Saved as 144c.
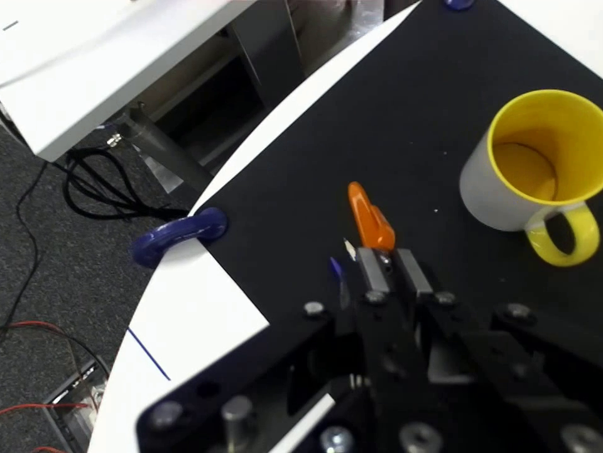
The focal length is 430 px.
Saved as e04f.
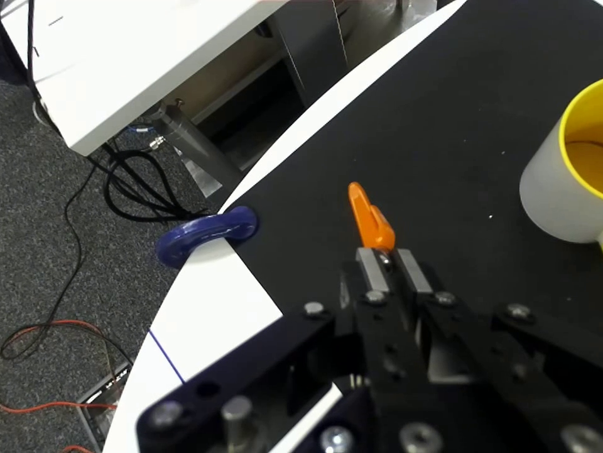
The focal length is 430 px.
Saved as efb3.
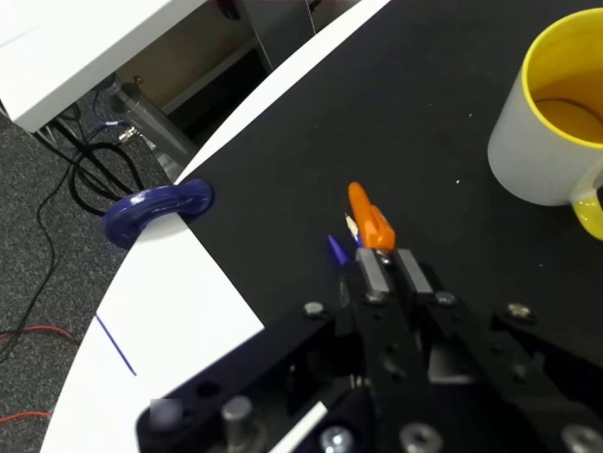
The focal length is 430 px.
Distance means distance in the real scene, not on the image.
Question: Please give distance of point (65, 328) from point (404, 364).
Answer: 51.4 in

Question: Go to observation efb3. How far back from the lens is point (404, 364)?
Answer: 3.6 in

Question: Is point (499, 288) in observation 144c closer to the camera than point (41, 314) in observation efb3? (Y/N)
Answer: Y

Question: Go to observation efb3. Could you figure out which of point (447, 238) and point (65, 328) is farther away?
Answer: Point (65, 328)

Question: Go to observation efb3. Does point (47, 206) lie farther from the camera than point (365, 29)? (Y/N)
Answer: Y

